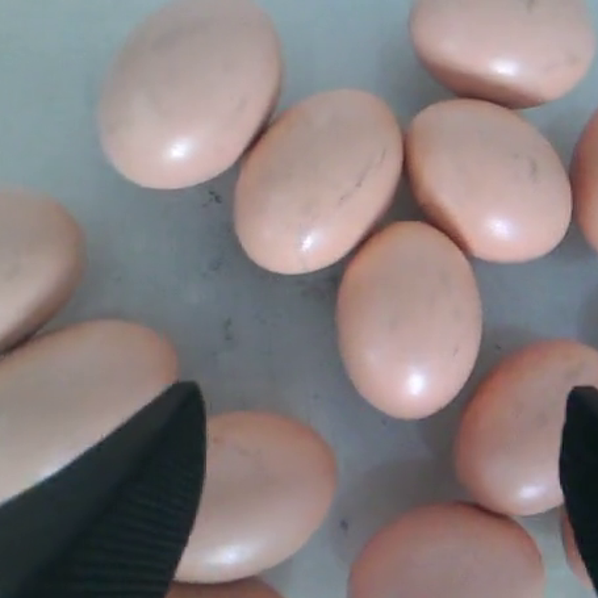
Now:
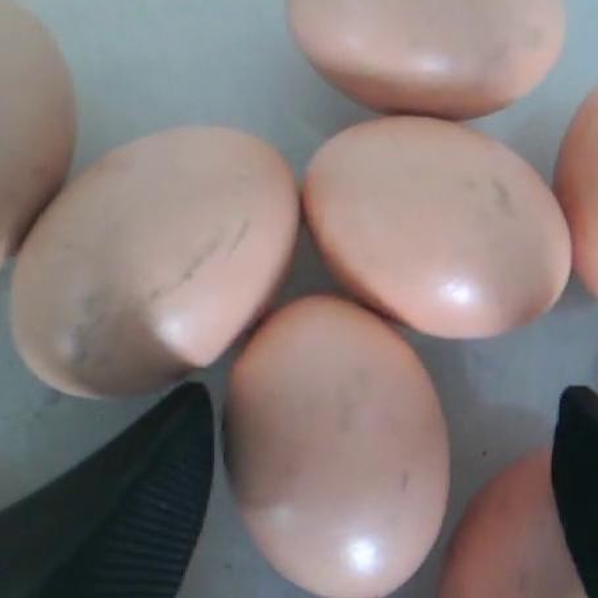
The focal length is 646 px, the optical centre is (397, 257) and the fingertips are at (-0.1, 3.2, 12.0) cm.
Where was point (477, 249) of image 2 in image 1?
[515, 200]
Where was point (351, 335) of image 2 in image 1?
[432, 248]
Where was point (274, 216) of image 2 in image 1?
[391, 158]
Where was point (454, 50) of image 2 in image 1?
[520, 61]
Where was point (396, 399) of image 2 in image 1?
[457, 291]
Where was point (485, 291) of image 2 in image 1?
[517, 230]
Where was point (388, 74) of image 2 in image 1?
[474, 71]
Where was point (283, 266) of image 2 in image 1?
[391, 195]
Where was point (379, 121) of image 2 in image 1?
[463, 103]
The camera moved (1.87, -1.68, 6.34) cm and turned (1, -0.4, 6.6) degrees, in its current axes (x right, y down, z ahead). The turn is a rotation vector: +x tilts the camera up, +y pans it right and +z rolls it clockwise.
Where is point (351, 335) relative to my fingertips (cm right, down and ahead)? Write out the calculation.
In image 1: (432, 248)
Lens distortion: small
Corrected for the turn = (432, 248) rotated by (-1, 0.4, -6.6) degrees = (436, 255)
Parallax in x = 436 - 351 = 85 px
Pixels from centre = 436 - 397 = 39 px
Depth = (focal length * move right - pixels from centre * move ahead) / parallax = (646 * 1.87 - 39 * 6.34) / 85 = (1208.02 - 247.26) / 85 = 960.76 / 85 = 11.3 cm
Right of the camera = (x - centre x) * depth / focal length = (351 - 397) * 11.3 / 646 = -0.8 cm
Down from the camera = (y - centre y) * depth / focal length = (335 - 257) * 11.3 / 646 = 1.4 cm
Offset = (right, down, depth) - fingertips = (-0.8, 1.4, 11.3) - (-0.1, 3.2, 12.0) = (-0.7, -1.8, -0.7) cm
Is that point where the fingertips would close? no
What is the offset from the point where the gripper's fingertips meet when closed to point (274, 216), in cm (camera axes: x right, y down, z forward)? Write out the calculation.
In image 1: (391, 158)
Lens distortion: small
Corrected for the turn = (391, 158) rotated by (-1, 0.4, -6.6) degrees = (385, 171)
Parallax in x = 385 - 274 = 111 px
Pixels from centre = 385 - 397 = -12 px
Depth = (focal length * move right - pixels from centre * move ahead) / parallax = (646 * 1.87 - (-12) * 6.34) / 111 = (1208.02 - (-76.08)) / 111 = 1284.1 / 111 = 11.6 cm
Right of the camera = (x - centre x) * depth / focal length = (274 - 397) * 11.6 / 646 = -2.2 cm
Down from the camera = (y - centre y) * depth / focal length = (216 - 257) * 11.6 / 646 = -0.7 cm
Offset = (right, down, depth) - fingertips = (-2.2, -0.7, 11.6) - (-0.1, 3.2, 12.0) = (-2.1, -3.9, -0.4) cm
Is that point where the fingertips would close? no
